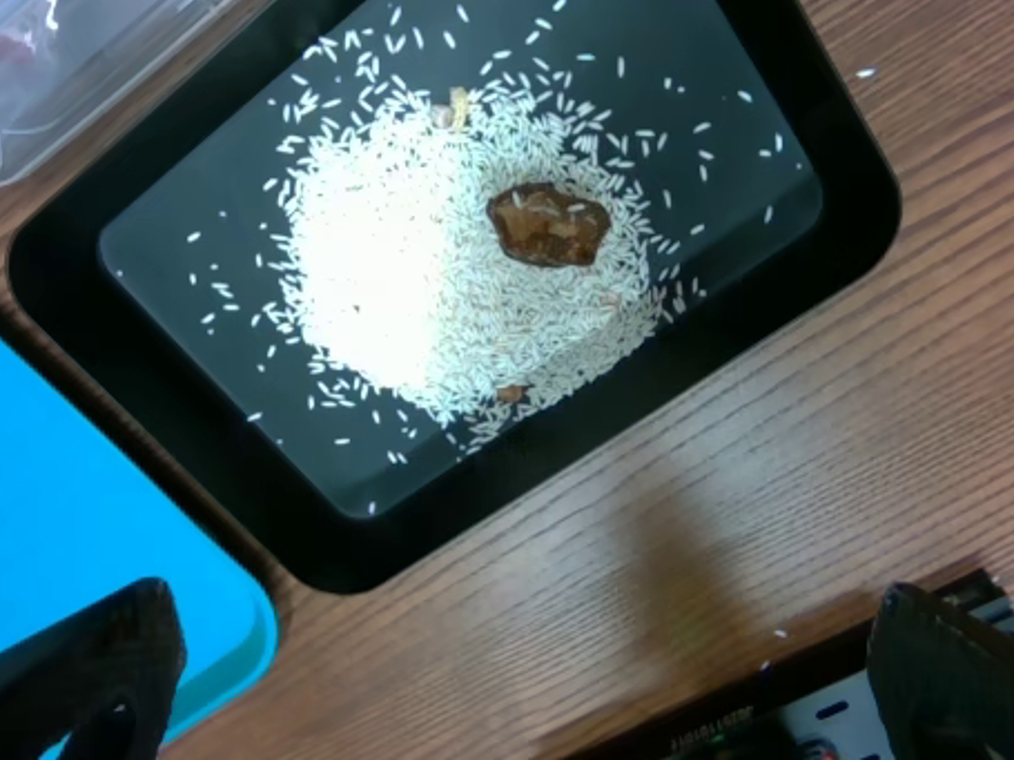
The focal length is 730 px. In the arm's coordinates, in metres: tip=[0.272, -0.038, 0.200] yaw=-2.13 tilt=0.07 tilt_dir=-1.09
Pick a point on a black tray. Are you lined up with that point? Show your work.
Black tray: pixel (99, 266)
Where the gripper would land: (507, 256)
Offset right in the picture: about -0.163 m
Offset up in the picture: about -0.005 m
Picture right, in the arm's axes = (cos(yaw), sin(yaw)) = (cos(-2.13), sin(-2.13)) = (-0.531, -0.848)
Picture up, in the arm's axes = (-sin(yaw), cos(yaw)) = (0.848, -0.531)
Move = offset right * picture right + offset up * picture up = -0.163 * (-0.531, -0.848) + (-0.005) * (0.848, -0.531) = (0.082, 0.141) m
Target = tip + move = (0.272, -0.038) + (0.082, 0.141) = (0.354, 0.103) m
Distance to move = sqrt(0.082^2 + 0.141^2) = 0.163 m
Lined up (within 0.02 m)? 0.163 >= 0.02, so no
